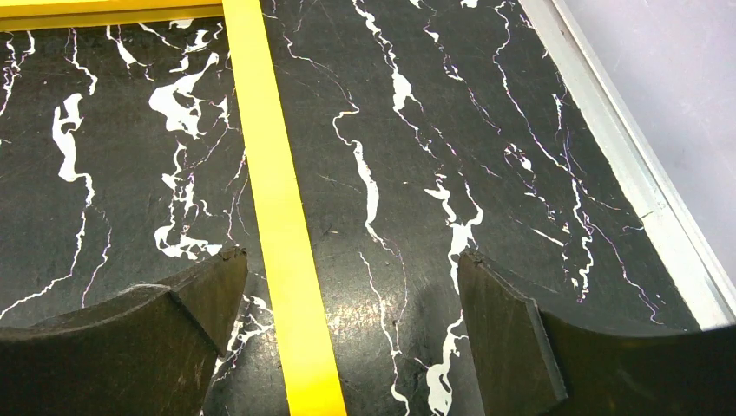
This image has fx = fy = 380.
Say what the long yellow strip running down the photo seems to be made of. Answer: It looks like smooth plastic tape or a painted strip.
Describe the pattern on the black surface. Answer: It has irregular white veins and patches, like marble.
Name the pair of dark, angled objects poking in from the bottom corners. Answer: gripper fingers
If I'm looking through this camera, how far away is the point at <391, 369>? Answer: The distance from the camera to the point at <391, 369> comes out to 164 millimetres.
